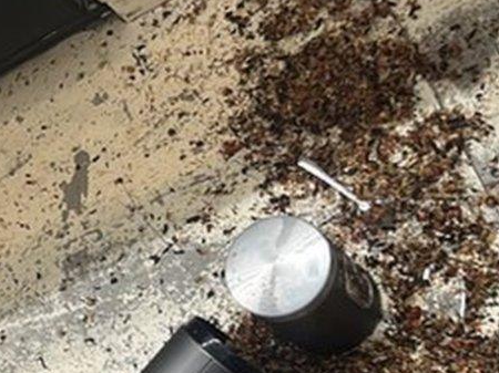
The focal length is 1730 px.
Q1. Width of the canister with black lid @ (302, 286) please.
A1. Side to side, the width of the canister with black lid @ (302, 286) is about 6.8 centimeters.

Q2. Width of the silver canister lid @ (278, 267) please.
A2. Side to side, the width of the silver canister lid @ (278, 267) is about 7.3 centimeters.

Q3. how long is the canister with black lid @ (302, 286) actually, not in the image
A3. The length of the canister with black lid @ (302, 286) is about 10.8 centimeters.

